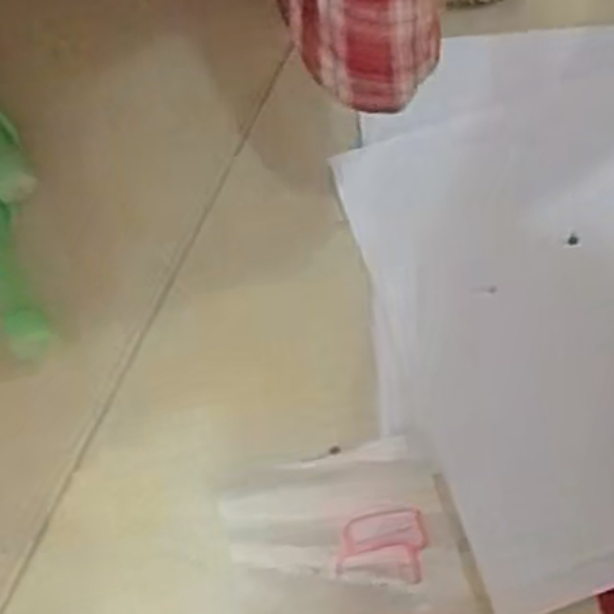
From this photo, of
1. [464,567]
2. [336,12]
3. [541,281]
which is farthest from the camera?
[541,281]

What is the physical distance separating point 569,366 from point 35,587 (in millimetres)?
241

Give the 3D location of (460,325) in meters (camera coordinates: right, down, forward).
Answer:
(0.068, 0.008, 0.465)

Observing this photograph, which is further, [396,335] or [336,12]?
[396,335]

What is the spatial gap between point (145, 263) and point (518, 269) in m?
0.169

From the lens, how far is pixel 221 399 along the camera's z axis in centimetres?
46.2

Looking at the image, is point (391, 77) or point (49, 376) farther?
point (49, 376)

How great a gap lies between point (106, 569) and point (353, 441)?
0.378 feet

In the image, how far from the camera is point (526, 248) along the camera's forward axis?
47.7cm

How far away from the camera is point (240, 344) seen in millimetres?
470

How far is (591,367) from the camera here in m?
0.439

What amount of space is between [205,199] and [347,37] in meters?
0.156

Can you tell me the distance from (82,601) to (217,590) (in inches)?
2.21

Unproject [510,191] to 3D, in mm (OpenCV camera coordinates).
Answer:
(96, -54, 493)

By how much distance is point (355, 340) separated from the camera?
0.467m

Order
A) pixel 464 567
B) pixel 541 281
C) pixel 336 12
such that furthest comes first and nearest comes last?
pixel 541 281
pixel 464 567
pixel 336 12

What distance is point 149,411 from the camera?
1.519 ft

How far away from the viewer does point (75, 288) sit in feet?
1.601

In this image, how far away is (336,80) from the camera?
38.4cm

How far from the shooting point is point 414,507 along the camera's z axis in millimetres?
435

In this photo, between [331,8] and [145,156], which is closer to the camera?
[331,8]

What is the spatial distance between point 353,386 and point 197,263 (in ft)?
0.304

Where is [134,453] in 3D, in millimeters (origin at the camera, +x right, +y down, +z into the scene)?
(-73, 63, 458)
